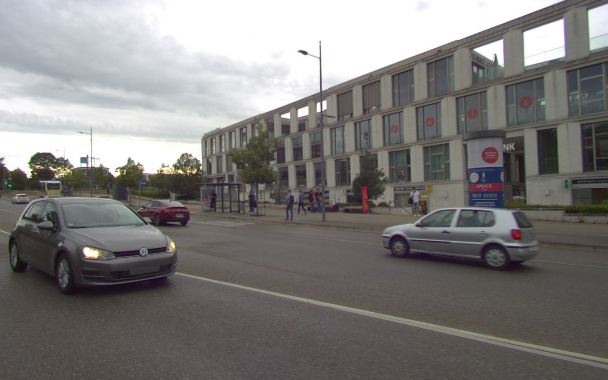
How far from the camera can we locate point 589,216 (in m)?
18.4

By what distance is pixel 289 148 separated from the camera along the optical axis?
180ft

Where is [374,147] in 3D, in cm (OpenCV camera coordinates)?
(772, -464, 4251)

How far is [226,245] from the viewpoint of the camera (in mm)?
12683

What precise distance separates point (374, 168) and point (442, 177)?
1082 cm

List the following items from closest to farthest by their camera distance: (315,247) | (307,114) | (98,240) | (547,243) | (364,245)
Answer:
(98,240)
(547,243)
(315,247)
(364,245)
(307,114)

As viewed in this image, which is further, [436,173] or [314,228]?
[436,173]

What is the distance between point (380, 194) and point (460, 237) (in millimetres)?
19730

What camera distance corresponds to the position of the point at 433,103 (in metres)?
36.8

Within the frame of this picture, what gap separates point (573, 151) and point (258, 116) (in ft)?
144

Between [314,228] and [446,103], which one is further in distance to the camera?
[446,103]

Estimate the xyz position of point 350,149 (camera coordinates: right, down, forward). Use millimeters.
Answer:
(5478, -4729, 45213)

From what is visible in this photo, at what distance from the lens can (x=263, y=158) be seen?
27.1 m

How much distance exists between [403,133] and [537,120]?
12046 mm

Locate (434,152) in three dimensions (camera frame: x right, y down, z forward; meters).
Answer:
(12.60, -3.55, 37.44)

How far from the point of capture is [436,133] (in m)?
36.9

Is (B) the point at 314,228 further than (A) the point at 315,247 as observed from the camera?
Yes

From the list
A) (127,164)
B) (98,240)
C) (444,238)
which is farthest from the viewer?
(127,164)

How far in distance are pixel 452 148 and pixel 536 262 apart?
28810 mm

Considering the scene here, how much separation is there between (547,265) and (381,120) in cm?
3494

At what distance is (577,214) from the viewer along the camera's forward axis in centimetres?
1875

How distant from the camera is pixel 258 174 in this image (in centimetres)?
2604

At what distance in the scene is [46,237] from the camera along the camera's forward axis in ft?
20.1
